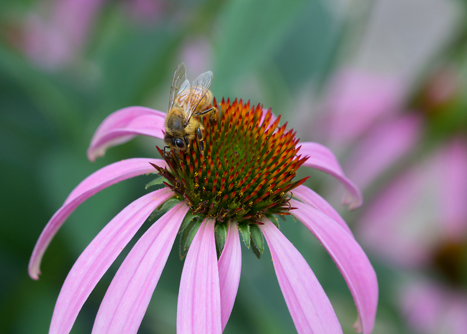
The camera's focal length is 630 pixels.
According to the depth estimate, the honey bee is 10.8 cm from the camera.
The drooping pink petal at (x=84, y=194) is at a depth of 9.8 cm.
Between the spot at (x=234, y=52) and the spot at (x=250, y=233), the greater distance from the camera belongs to the spot at (x=234, y=52).
